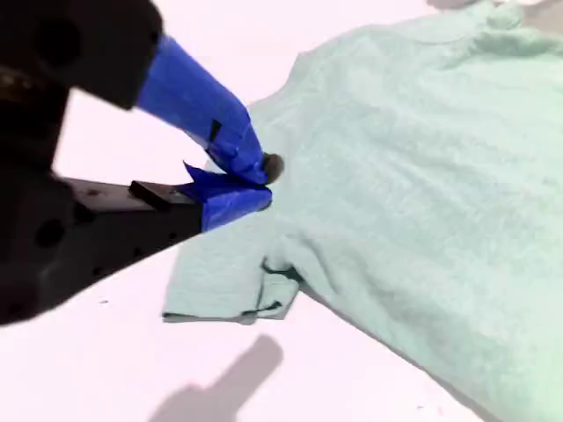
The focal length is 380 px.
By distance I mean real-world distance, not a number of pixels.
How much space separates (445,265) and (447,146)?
0.229ft

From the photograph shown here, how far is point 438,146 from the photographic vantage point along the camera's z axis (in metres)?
0.195

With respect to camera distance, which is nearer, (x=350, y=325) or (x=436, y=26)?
(x=350, y=325)

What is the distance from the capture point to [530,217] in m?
0.167

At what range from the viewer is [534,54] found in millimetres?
215

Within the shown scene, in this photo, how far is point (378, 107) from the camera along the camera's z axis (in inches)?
8.31

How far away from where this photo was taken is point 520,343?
14.0cm

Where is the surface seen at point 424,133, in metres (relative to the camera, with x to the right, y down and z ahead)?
(0.065, -0.041, 0.200)

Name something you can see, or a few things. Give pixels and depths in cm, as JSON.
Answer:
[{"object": "wrinkled sleeve", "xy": [230, 281], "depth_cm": 18.6}]

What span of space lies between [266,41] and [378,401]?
0.262 meters

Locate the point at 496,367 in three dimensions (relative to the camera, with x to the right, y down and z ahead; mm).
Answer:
(70, 65, 140)

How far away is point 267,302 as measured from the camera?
0.175 meters

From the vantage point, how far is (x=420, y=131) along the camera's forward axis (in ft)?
0.656

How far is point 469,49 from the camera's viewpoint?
218mm

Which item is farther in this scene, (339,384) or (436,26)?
(436,26)

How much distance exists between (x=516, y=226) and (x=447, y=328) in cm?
5.8

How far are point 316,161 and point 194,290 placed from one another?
0.096 m
